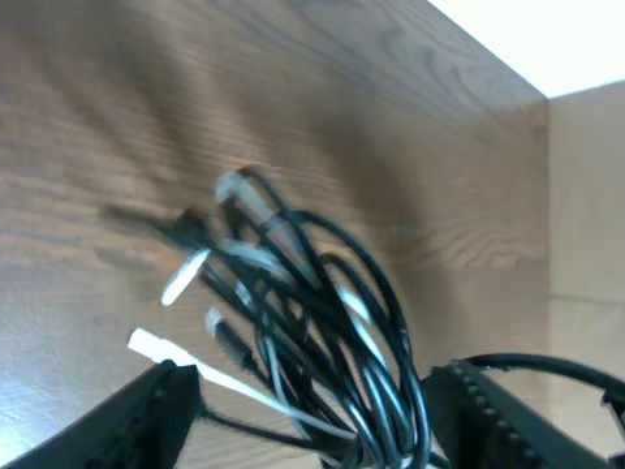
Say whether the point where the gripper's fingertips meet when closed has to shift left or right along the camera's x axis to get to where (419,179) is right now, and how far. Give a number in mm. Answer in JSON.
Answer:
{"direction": "right", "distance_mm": 136}

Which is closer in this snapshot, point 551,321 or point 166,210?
point 166,210

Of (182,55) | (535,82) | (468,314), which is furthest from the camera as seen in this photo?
(535,82)

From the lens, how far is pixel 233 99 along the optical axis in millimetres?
345

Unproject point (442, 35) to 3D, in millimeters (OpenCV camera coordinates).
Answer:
(179, -275, 582)

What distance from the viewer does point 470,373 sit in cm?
8.4

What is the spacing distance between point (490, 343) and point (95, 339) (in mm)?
585

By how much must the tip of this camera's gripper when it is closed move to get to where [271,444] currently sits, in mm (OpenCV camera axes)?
(-35, 148, 269)

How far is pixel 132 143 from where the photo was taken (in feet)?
0.95

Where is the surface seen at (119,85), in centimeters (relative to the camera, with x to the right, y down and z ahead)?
(-13.0, -10.0, 28.4)

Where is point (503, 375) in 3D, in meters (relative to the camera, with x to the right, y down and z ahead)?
(0.316, 0.234, 0.693)

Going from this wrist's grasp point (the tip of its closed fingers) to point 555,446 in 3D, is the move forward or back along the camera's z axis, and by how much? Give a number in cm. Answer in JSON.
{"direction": "back", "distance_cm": 3.6}

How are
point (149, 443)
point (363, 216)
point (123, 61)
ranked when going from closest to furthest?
point (149, 443), point (123, 61), point (363, 216)

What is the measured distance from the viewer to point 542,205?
84.3 cm

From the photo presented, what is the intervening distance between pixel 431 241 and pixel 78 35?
43.5 centimetres

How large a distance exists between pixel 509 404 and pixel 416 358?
0.47 meters

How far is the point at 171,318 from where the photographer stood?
305mm

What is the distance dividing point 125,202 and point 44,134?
0.06 metres

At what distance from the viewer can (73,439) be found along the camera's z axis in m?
0.06

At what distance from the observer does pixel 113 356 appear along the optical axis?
27.7cm

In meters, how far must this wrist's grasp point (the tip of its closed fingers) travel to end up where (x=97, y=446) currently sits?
0.05

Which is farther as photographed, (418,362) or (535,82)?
(535,82)

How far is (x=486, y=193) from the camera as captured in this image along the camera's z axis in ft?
2.18

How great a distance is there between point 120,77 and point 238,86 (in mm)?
96

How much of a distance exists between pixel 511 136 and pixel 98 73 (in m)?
0.68

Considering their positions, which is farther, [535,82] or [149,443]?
[535,82]

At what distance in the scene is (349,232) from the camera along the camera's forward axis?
0.44 m
